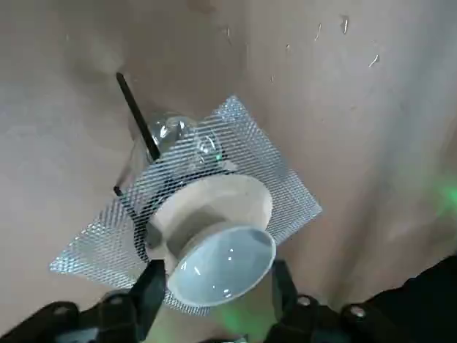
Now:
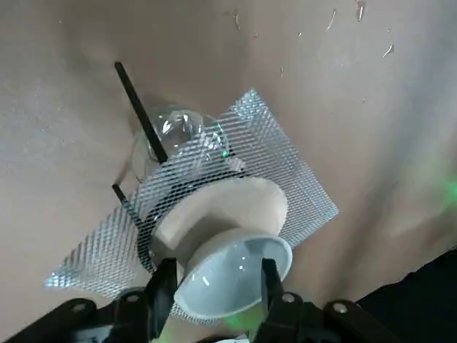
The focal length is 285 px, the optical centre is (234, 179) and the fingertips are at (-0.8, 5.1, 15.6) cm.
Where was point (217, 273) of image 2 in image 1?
[207, 263]
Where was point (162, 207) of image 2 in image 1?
[156, 200]
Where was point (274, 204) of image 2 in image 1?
[259, 199]
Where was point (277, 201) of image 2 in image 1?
[261, 197]
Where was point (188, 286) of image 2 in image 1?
[180, 275]
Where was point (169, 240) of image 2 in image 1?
[162, 230]
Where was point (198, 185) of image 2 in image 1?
[187, 181]
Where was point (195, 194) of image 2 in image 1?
[185, 188]
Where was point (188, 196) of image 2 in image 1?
[179, 190]
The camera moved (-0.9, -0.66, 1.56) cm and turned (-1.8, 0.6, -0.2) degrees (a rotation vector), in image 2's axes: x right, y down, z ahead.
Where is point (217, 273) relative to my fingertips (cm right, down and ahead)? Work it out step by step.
Match in image 1: (207, 263)
Lens distortion: small
Corrected for the turn = (207, 263) rotated by (1.8, -0.6, 0.2) degrees = (204, 253)
Shift in y = 253 − 273 = -20 px
Pixels from centre = 253 − 179 = 74 px
Depth = (focal length × move down − pixels from centre × move ahead) / shift = (285 × (-0.66) − 74 × 1.56) / (-20) = (-188.1 − 115.44) / (-20) = -303.54 / (-20) = 15.2 cm
Right of the camera = (x − centre x) × depth / focal length = (217 − 234) × 15.2 / 285 = -0.9 cm
Down from the camera = (y − centre y) × depth / focal length = (273 − 179) × 15.2 / 285 = 5.0 cm
Offset = (right, down, depth) − fingertips = (-0.9, 5.0, 15.2) − (-0.8, 5.1, 15.6) = (-0.1, -0.1, -0.4) cm
Between the fingers? yes
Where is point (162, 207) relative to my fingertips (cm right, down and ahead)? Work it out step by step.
Match in image 1: (156, 200)
Lens distortion: small
Corrected for the turn = (156, 200) rotated by (1.8, -0.6, 0.2) degrees = (153, 191)
Shift in y = 191 − 207 = -16 px
Pixels from centre = 191 − 179 = 12 px
Depth = (focal length × move down − pixels from centre × move ahead) / shift = (285 × (-0.66) − 12 × 1.56) / (-16) = (-188.1 − 18.72) / (-16) = -206.82 / (-16) = 12.9 cm
Right of the camera = (x − centre x) × depth / focal length = (162 − 234) × 12.9 / 285 = -3.3 cm
Down from the camera = (y − centre y) × depth / focal length = (207 − 179) × 12.9 / 285 = 1.3 cm
Offset = (right, down, depth) − fingertips = (-3.3, 1.3, 12.9) − (-0.8, 5.1, 15.6) = (-2.5, -3.8, -2.7) cm
Between the fingers? no
